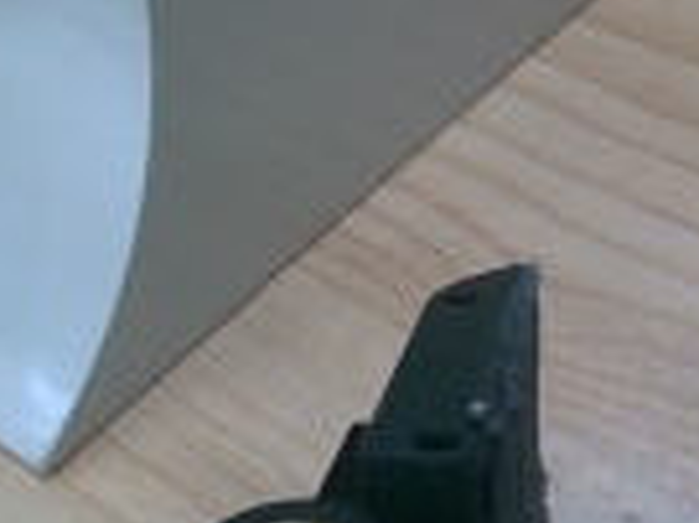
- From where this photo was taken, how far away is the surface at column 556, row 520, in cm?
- About 12 cm
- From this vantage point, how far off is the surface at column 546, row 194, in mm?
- About 158 mm
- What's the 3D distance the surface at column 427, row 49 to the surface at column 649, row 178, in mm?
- About 36 mm
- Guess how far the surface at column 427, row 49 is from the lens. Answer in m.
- About 0.15 m
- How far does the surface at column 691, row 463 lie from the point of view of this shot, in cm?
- About 13 cm
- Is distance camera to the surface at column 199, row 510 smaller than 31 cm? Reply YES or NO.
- YES
